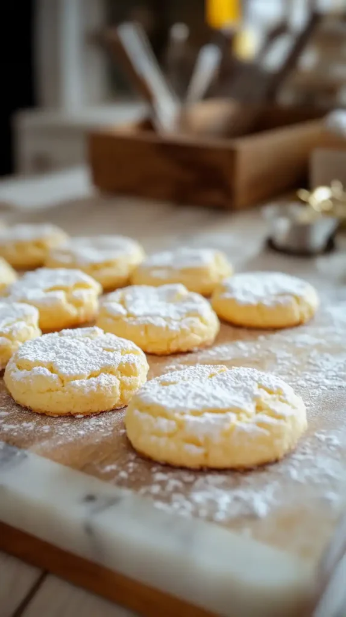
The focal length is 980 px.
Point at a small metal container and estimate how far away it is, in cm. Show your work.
Location: (299, 229)
Edges: (264, 217), (334, 239)
Span in the image = √((334 - 264)² + (239 - 217)²) = 73 px
Physical span ≈ 5.2 cm
Distance from the camera = focal length · physical span / span in the image = 980 · 5.2 / 73 = 69.8 cm
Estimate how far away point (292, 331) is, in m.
0.580
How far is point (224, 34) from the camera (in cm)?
101.6
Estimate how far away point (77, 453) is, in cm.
47.5
